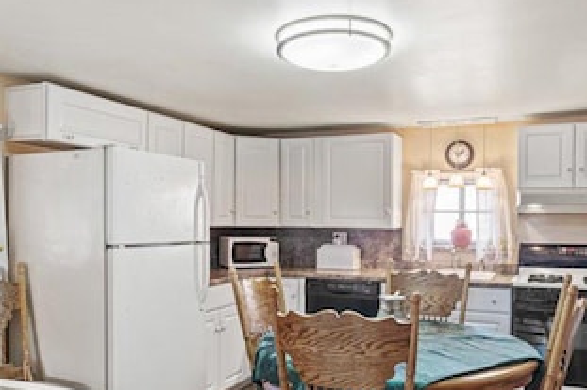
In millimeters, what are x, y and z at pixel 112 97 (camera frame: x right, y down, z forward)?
(-1240, -671, 3884)

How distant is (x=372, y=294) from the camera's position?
437cm

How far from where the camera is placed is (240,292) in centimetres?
289

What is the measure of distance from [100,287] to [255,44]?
1.54 metres

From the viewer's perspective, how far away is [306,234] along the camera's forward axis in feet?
17.8

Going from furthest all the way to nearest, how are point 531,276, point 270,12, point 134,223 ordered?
point 531,276, point 134,223, point 270,12

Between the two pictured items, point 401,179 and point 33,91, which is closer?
point 33,91

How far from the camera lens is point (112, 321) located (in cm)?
300

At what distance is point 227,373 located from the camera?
13.7 feet

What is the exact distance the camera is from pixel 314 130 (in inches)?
210

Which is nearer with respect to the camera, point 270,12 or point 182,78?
point 270,12

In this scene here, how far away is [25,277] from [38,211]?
1.26 feet

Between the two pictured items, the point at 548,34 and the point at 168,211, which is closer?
the point at 548,34

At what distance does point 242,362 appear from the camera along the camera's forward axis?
172 inches

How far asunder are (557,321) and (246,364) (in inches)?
111

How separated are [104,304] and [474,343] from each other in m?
1.93

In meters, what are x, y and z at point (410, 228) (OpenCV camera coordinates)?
(1.05, 0.31, 4.88)

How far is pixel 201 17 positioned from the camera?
2389mm

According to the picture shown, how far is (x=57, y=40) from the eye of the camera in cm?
271

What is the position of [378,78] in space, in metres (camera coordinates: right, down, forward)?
(0.52, -0.70, 3.34)

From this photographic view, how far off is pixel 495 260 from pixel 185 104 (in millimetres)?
2816

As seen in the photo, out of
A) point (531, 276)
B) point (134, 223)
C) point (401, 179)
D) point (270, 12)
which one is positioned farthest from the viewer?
point (401, 179)

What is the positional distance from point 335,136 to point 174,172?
186 cm
